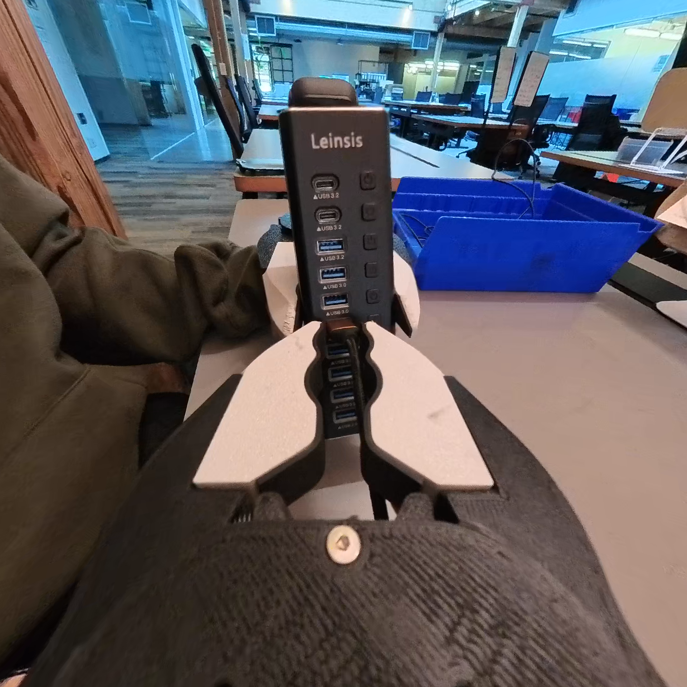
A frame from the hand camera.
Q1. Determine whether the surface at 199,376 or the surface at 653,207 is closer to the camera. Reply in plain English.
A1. I'd say the surface at 199,376.

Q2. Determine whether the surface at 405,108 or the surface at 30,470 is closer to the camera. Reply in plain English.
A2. I'd say the surface at 30,470.

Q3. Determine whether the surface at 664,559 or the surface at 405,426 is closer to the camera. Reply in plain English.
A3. I'd say the surface at 405,426.

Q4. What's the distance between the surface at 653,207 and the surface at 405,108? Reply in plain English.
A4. It's about 152.6 in.

